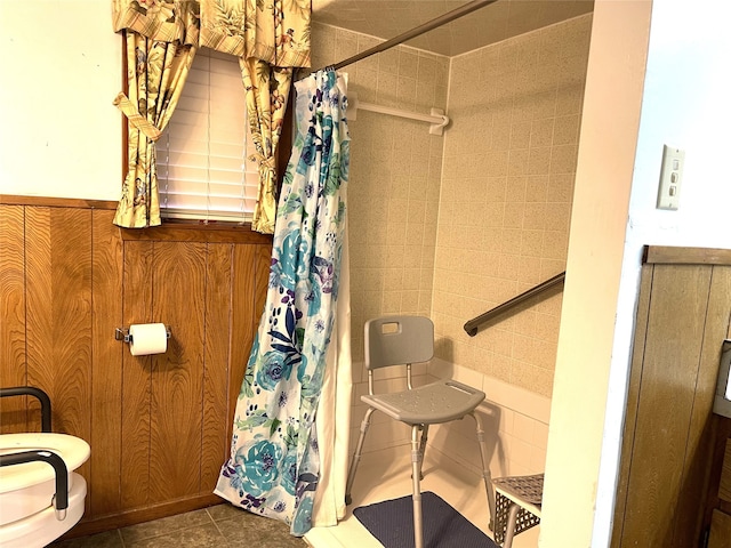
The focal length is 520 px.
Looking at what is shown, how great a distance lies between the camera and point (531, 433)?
2338 mm

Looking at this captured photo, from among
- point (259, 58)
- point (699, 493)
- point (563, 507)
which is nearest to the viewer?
point (563, 507)

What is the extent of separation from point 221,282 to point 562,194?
1506 mm

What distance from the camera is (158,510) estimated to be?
7.03ft

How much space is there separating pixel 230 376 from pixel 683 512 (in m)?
1.68

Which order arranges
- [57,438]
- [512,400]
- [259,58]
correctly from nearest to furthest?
1. [57,438]
2. [259,58]
3. [512,400]

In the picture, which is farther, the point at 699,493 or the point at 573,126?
the point at 573,126

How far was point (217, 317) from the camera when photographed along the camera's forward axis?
2.18 metres

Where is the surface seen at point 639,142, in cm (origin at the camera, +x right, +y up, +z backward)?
(50, 24, -94)

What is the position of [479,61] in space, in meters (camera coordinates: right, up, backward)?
(0.57, 1.07, -2.61)

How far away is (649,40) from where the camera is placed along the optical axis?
3.02ft

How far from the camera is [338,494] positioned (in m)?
2.18

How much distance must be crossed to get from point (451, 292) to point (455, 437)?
76 cm

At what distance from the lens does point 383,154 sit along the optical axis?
8.56 ft

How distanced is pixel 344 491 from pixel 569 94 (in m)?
1.94

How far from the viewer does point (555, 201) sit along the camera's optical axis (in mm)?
2268

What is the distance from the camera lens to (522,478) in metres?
1.60

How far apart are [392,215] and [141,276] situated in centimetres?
125

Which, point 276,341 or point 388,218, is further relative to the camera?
point 388,218

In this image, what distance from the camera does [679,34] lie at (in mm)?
971

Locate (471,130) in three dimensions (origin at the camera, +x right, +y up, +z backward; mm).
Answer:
(543, 736, -2664)

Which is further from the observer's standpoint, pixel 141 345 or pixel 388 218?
pixel 388 218

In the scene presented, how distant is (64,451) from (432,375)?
5.88 ft
